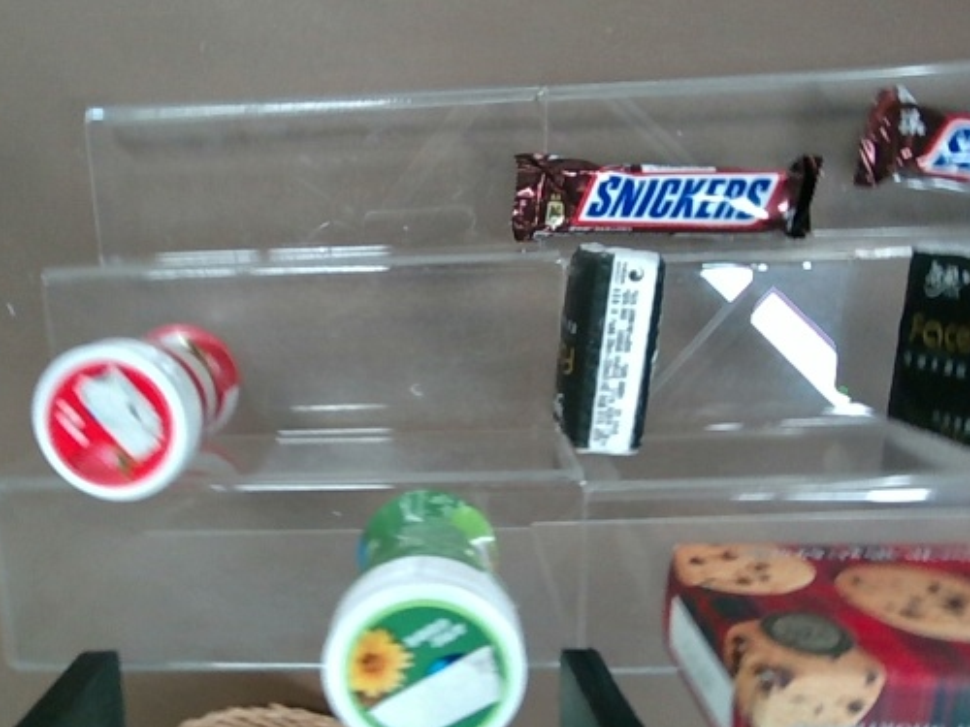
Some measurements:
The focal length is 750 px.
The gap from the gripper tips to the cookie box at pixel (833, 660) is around 14 cm.
